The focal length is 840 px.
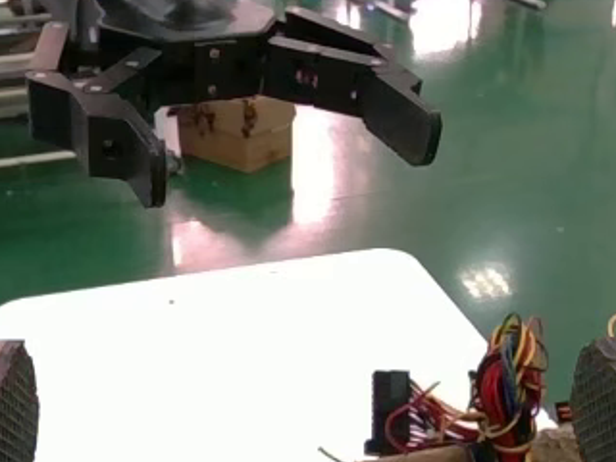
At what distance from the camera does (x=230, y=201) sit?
2772 mm

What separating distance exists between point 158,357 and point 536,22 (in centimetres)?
400.3

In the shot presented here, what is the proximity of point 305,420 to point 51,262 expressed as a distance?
179.0 centimetres

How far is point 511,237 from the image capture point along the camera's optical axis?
2571 millimetres

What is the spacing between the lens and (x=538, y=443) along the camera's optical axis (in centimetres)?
41.8

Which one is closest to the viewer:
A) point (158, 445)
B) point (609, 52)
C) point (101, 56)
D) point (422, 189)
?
point (101, 56)

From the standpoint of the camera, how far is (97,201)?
2772 millimetres

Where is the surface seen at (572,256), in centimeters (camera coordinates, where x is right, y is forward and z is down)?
(75.7, 248.1, 8.0)

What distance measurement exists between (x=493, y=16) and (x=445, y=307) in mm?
3892

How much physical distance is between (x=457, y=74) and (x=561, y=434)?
351.9 cm

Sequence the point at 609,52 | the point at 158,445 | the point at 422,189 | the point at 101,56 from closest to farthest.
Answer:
the point at 101,56 < the point at 158,445 < the point at 422,189 < the point at 609,52

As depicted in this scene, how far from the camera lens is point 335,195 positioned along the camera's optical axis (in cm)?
280.9

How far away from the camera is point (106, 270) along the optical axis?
7.861ft

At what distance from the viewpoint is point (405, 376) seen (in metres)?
0.47

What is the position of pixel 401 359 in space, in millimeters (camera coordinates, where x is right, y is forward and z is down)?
(98, 892, 137)

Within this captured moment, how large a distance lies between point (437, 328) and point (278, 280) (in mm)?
209

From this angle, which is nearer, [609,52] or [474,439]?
[474,439]

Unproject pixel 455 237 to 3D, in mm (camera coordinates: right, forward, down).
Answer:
(437, 2571, 25)

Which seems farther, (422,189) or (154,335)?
(422,189)

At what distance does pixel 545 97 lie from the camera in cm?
358.7

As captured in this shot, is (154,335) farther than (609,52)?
No

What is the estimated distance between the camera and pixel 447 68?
388.7 cm

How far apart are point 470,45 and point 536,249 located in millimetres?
1910
